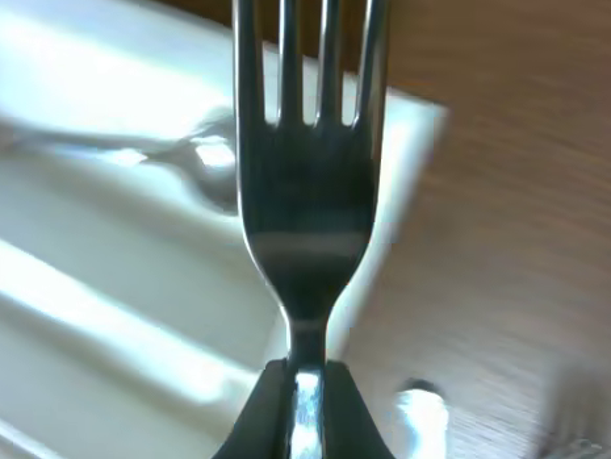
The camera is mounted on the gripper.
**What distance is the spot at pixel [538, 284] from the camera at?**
6.9 inches

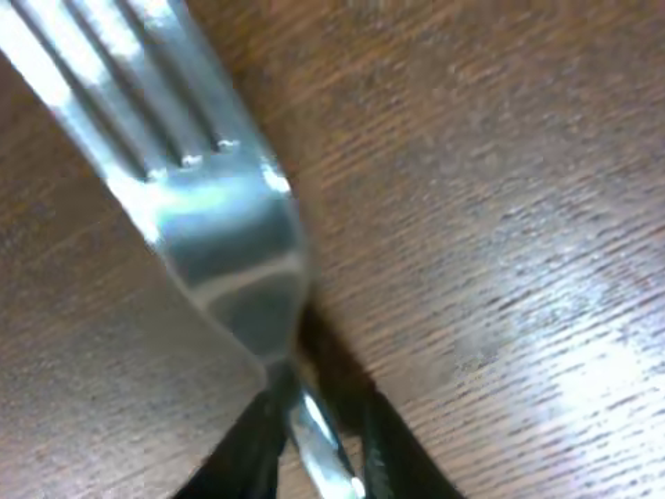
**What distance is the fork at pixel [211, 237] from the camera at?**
3.2 inches

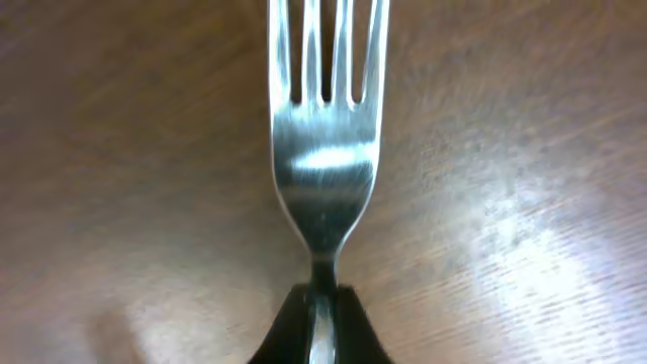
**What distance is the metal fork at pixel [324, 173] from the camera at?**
3.4 inches

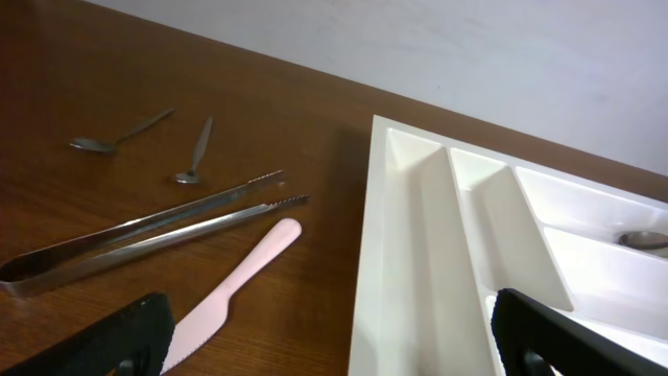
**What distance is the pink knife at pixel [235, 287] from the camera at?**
9.8 inches

